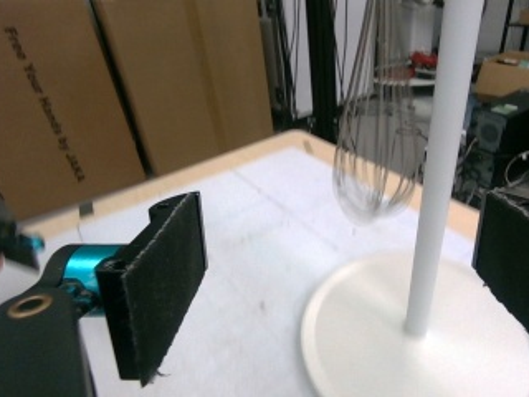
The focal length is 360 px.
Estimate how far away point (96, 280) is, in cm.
6.3
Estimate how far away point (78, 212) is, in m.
0.588
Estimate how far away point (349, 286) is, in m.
0.370
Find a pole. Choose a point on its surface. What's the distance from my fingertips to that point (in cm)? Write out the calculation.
Where the fingertips would meet: pixel (330, 218), depth ≈ 11.2 cm
Pole: pixel (438, 166), depth ≈ 22.9 cm
Forward = object depth − fingertip depth = 22.9 − 11.2 = 11.7 cm
Right of the fingertips ≈ 7.8 cm
Down from the fingertips ≈ -2.7 cm
Total distance = √(forward² + right² + down²) = √(11.7² + 7.8² + (-2.7)²) = 14.3 cm
